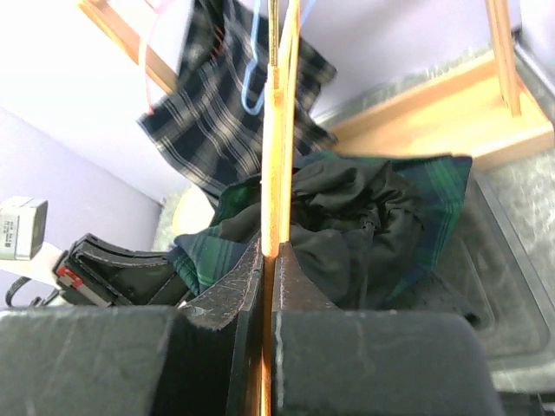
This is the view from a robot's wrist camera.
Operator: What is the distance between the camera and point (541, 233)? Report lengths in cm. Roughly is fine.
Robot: 52 cm
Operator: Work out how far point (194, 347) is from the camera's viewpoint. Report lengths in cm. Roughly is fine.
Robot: 4 cm
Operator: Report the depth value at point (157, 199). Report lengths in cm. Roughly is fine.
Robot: 125 cm
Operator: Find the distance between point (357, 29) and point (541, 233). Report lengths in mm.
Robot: 574 mm
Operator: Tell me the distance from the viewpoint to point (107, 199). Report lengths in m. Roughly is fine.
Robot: 1.09 m
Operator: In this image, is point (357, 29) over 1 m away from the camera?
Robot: nope
